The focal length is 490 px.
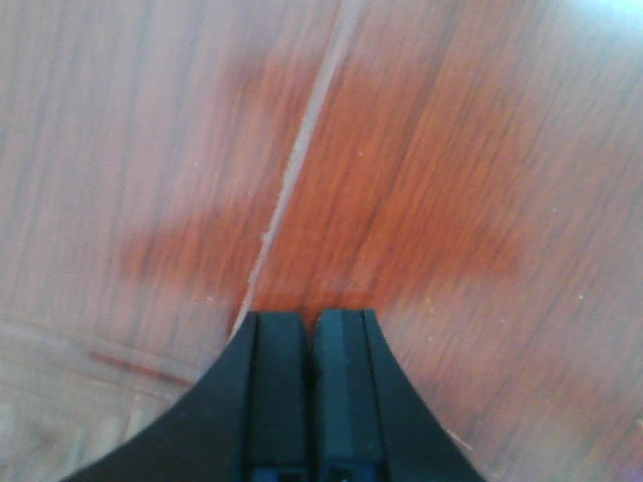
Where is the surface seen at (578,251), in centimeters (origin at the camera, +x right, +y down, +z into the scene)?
(6.1, 0.7, 11.4)

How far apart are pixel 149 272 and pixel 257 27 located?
62mm

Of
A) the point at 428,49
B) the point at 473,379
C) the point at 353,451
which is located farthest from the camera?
the point at 473,379

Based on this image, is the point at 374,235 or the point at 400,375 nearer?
the point at 400,375

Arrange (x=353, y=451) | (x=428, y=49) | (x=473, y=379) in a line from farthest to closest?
(x=473, y=379)
(x=428, y=49)
(x=353, y=451)

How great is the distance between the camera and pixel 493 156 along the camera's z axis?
0.108 metres

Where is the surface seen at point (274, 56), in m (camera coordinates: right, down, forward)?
(-0.007, -0.034, 0.103)

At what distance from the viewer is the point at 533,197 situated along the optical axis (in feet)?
0.363

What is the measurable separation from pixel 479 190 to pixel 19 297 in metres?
0.112

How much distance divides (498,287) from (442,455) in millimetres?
60

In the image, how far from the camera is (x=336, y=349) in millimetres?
96

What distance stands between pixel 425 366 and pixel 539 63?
7.4 cm

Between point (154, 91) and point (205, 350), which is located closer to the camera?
point (154, 91)

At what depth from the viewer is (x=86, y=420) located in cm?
13.6

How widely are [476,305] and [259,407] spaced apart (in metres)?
0.062

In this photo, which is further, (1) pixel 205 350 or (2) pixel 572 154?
(1) pixel 205 350

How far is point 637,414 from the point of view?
126 mm

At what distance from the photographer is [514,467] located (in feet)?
0.432

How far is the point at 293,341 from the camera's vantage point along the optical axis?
0.100 metres

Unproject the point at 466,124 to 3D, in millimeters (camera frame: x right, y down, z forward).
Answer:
(33, -20, 106)

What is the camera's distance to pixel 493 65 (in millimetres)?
102

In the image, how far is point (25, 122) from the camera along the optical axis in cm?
10.8

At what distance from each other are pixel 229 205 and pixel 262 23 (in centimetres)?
3.9
